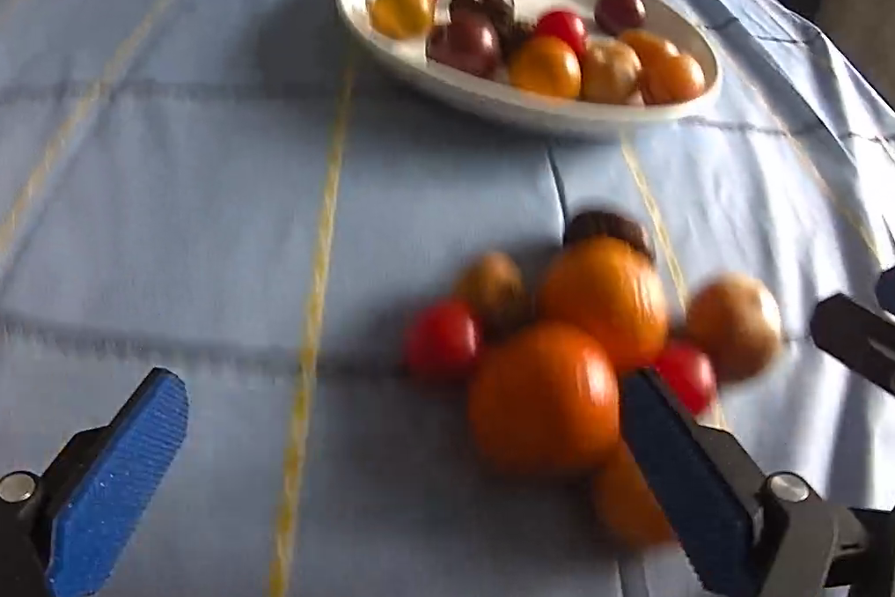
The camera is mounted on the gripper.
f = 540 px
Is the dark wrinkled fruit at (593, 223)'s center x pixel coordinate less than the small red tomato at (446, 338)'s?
No
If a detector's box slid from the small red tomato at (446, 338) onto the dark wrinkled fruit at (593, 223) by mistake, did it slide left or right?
Right
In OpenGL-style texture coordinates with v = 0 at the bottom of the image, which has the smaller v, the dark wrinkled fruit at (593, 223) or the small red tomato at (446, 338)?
The small red tomato
